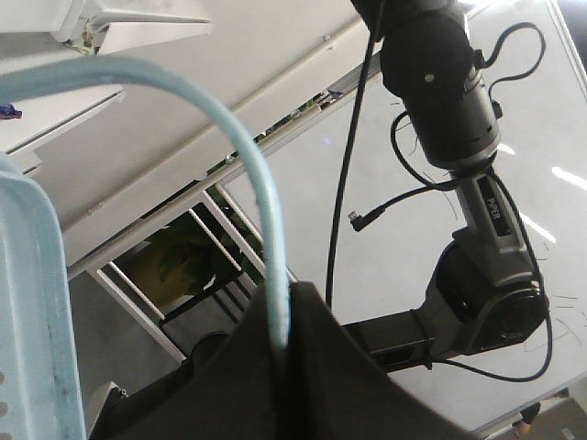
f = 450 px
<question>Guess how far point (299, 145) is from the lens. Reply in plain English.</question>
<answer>The depth of point (299, 145) is 1088 mm.</answer>
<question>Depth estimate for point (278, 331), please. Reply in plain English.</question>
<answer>The scene depth at point (278, 331) is 92 mm.</answer>
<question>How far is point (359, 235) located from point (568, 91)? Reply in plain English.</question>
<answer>The distance from point (359, 235) to point (568, 91) is 587 mm.</answer>
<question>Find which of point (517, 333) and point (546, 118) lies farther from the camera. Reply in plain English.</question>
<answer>Of point (517, 333) and point (546, 118), the one sitting further away is point (546, 118).</answer>
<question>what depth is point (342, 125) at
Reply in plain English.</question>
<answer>Seen from the camera, point (342, 125) lies at a depth of 1075 mm.</answer>
